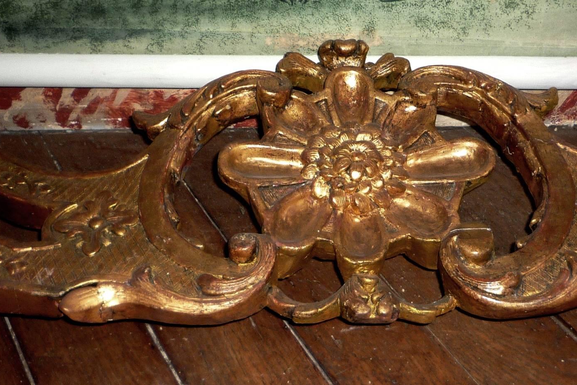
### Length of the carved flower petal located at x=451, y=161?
5.8 cm

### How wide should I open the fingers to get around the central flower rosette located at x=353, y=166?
15.9 cm

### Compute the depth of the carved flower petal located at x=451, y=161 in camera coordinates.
73.8 cm

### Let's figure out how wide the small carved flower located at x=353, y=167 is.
6.8 cm

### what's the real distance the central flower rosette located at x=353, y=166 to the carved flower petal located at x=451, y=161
6.7 cm

